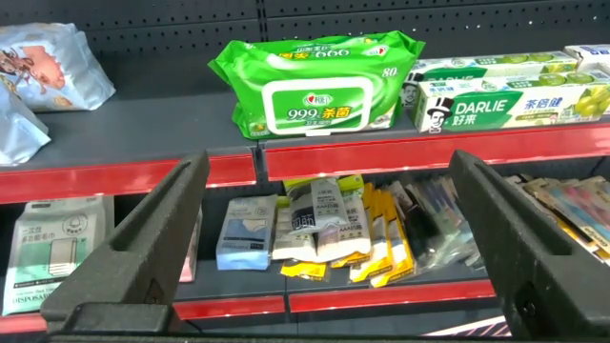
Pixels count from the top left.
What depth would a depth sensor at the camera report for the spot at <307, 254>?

Approximately 69.8 centimetres.

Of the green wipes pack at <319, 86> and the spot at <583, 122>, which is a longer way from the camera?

My answer is the spot at <583, 122>.

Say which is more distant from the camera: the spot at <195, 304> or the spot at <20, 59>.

The spot at <195, 304>.

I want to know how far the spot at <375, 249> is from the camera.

It's about 66.6 centimetres away.

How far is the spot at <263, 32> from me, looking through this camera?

Roughly 58.7 centimetres from the viewpoint.

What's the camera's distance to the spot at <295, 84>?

I'd say 32.2 centimetres.

